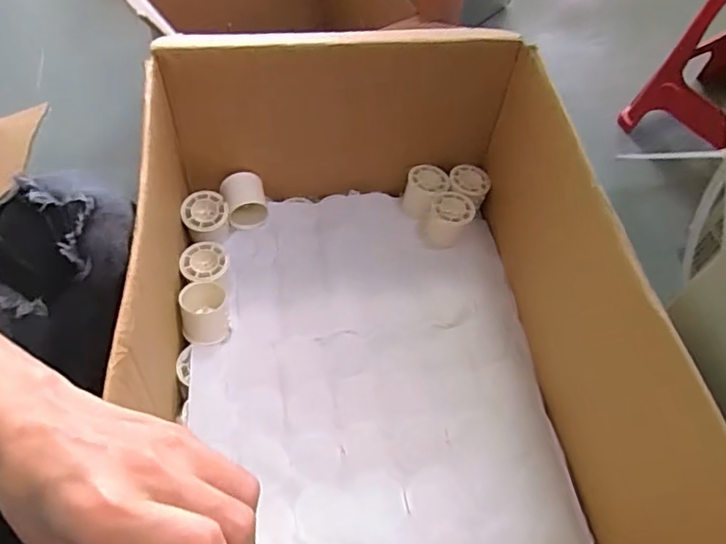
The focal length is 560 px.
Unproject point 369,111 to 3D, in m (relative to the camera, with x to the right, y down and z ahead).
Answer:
(0.008, -0.197, 0.691)

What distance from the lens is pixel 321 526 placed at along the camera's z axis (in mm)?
542

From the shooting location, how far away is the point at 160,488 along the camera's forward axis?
9.24 inches

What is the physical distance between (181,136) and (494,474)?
0.515 m

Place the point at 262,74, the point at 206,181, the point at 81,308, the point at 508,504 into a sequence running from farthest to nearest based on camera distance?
the point at 206,181
the point at 262,74
the point at 508,504
the point at 81,308

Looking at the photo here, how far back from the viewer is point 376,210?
772 millimetres

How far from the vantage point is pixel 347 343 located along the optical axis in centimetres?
65.1

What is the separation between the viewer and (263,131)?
68.8 centimetres

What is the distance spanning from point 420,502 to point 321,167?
0.428 m

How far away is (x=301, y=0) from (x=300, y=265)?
77.0cm

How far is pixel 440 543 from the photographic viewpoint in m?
0.539

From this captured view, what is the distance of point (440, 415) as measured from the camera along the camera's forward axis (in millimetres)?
605

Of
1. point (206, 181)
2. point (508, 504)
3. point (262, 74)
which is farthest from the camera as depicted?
point (206, 181)

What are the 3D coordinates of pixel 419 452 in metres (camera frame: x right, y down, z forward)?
(0.059, 0.188, 0.583)

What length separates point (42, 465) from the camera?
241 mm

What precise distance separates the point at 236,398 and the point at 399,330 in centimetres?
20.0

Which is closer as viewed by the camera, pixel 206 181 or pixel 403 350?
pixel 403 350

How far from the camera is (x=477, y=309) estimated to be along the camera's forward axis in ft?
2.257

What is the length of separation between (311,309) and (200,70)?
0.956 feet

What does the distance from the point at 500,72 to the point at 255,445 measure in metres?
0.498

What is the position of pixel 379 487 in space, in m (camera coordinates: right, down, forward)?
(0.017, 0.216, 0.565)

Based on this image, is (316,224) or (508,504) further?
(316,224)

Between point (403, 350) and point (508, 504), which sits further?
point (403, 350)
